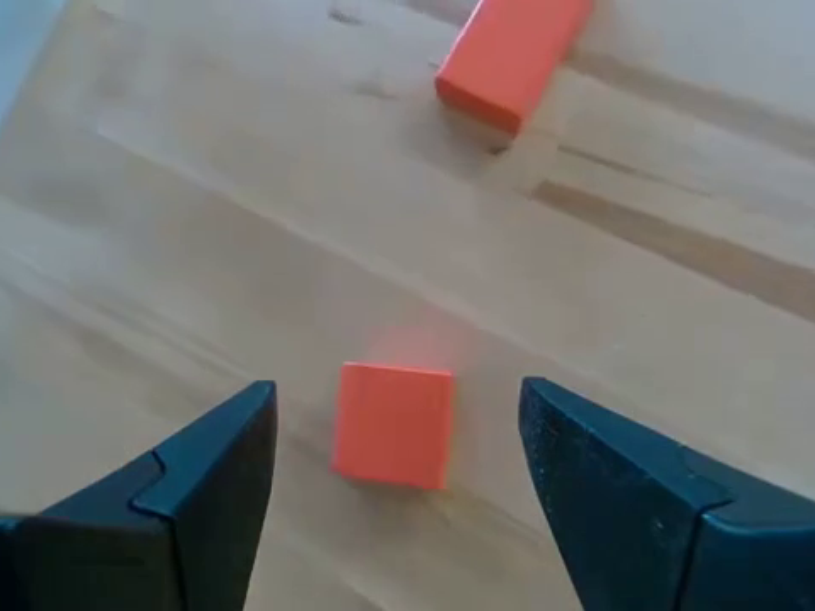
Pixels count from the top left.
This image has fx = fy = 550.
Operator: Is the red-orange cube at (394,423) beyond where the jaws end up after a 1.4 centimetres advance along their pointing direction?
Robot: yes
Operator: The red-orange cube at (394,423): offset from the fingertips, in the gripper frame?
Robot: right: 0.1 centimetres; down: 2.5 centimetres; forward: 3.1 centimetres
